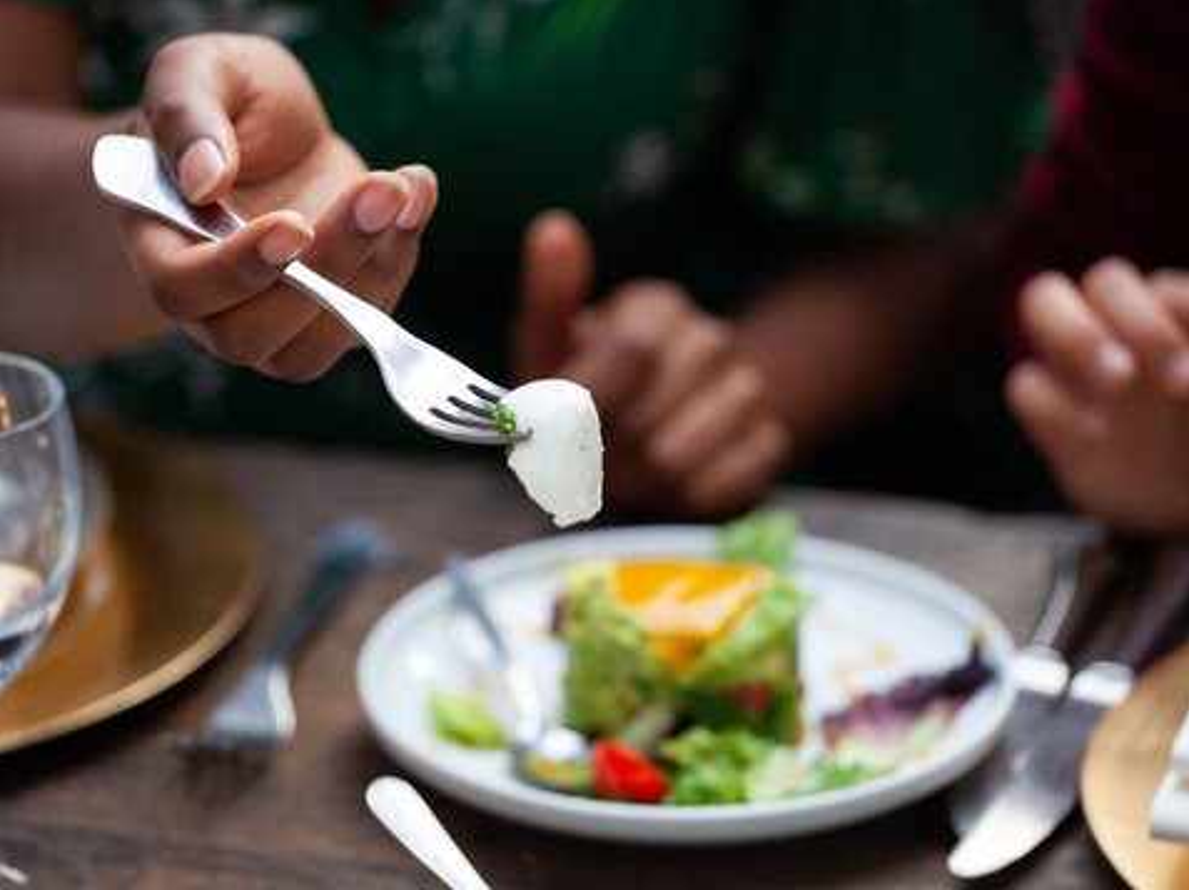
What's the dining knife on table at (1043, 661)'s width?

2.3 centimetres

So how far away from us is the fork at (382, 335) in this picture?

93.1 centimetres

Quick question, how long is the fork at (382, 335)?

17.0 centimetres

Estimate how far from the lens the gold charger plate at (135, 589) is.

122.8 centimetres

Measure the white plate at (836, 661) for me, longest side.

26.8 centimetres

